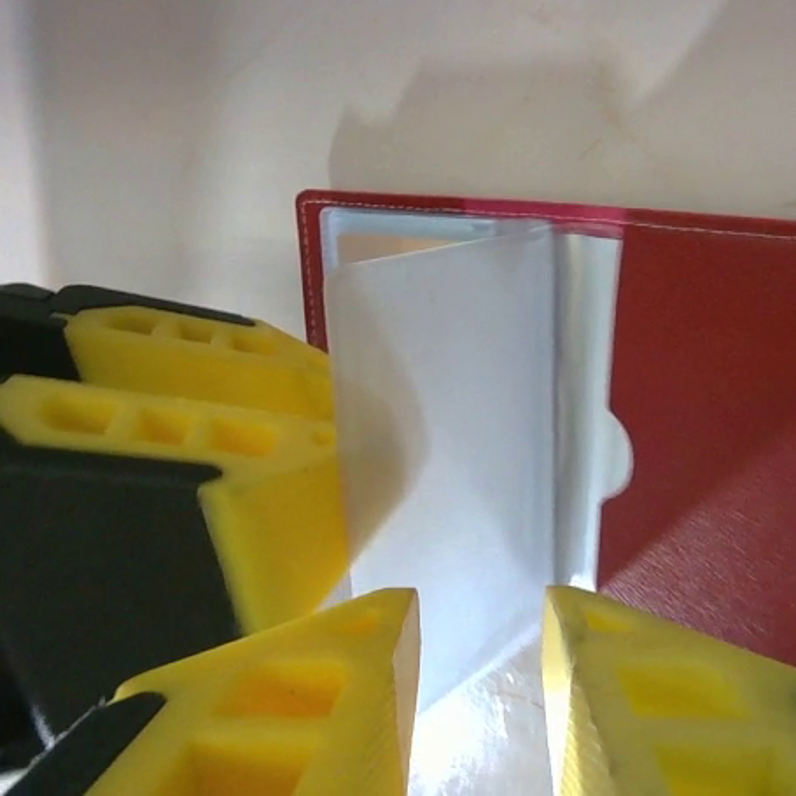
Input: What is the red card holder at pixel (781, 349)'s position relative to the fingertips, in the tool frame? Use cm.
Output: 5.2 to the right; 2.3 up; 4.0 forward
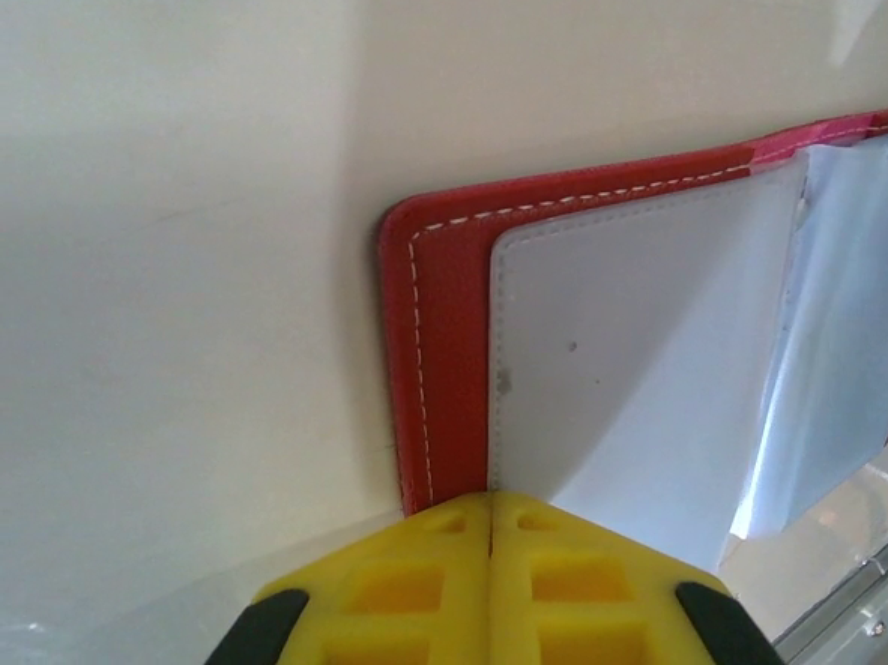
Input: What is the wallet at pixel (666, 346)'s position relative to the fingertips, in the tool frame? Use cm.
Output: 2.9 to the right; 2.4 up; 1.6 forward
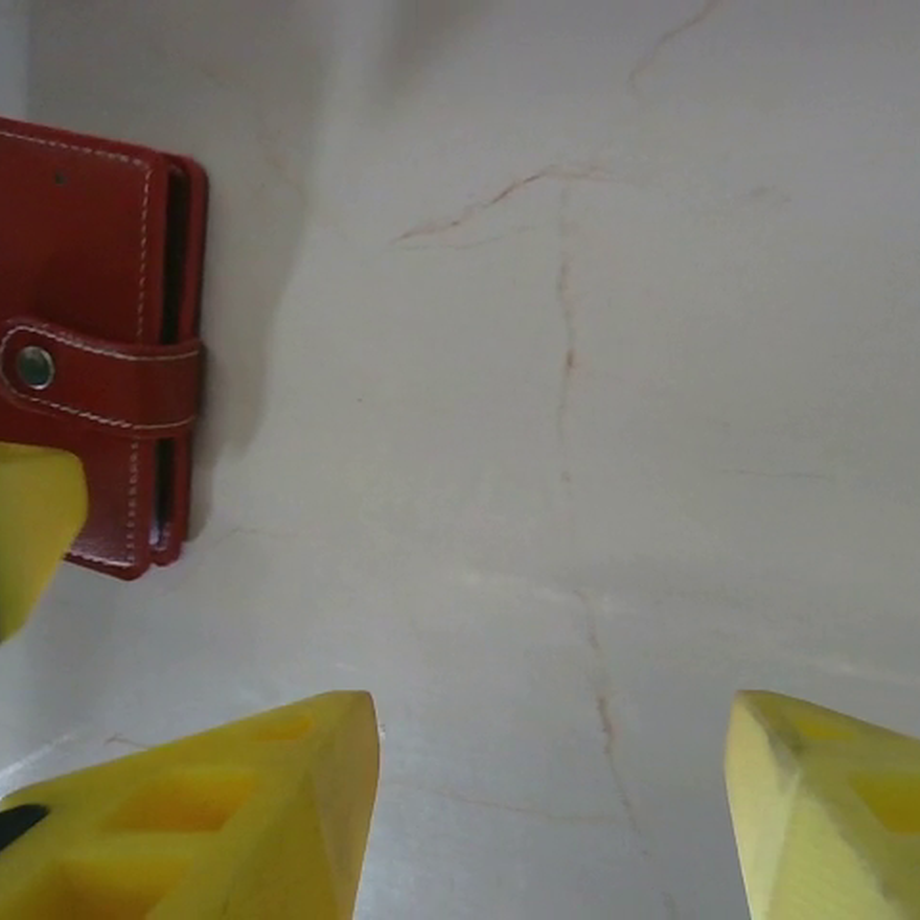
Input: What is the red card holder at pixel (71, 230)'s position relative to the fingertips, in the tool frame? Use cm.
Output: 10.7 to the left; 4.3 up; 10.2 forward
